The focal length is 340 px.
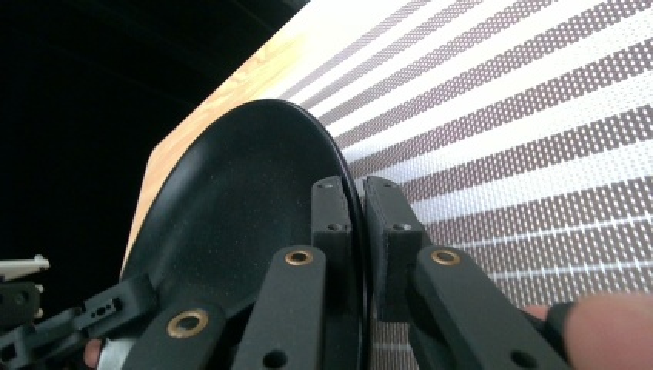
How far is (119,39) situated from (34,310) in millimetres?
1163

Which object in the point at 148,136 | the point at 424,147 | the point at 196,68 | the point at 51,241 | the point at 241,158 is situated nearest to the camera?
the point at 424,147

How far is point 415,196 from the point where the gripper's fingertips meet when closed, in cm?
5.7

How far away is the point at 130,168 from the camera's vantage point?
1.138 m

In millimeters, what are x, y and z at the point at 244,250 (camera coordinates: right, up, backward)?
(-44, -35, -180)

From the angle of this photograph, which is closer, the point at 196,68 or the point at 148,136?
the point at 148,136

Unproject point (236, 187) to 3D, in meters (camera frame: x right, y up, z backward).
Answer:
(-0.051, -0.002, -0.191)

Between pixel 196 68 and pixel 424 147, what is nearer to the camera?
pixel 424 147

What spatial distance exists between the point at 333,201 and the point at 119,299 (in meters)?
0.184

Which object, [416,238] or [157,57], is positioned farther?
[157,57]

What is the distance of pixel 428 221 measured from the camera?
149mm

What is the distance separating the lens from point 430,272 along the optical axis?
6.4cm

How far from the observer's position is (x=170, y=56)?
1.242 m

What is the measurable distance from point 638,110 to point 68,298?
127.3cm

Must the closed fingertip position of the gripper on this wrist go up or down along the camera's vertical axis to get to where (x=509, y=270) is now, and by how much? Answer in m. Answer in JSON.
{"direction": "down", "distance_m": 0.024}

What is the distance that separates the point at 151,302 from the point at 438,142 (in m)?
0.192

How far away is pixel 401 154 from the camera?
171 mm

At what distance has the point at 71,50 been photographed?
104.2 cm

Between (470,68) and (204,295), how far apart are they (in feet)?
0.623

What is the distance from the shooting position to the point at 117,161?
111.2cm

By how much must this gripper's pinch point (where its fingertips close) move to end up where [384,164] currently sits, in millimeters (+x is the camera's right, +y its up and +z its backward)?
(22, 17, -65)

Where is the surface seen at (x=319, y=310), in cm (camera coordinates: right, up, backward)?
(-0.1, -2.0, -5.4)

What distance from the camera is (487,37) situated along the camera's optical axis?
0.502 ft

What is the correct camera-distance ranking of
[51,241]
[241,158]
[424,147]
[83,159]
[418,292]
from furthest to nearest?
[83,159] → [51,241] → [241,158] → [424,147] → [418,292]

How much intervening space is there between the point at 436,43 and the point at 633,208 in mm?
115

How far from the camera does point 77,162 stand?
1.032 meters

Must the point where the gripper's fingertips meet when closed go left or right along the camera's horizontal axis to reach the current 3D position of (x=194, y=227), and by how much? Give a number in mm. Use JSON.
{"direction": "left", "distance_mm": 93}
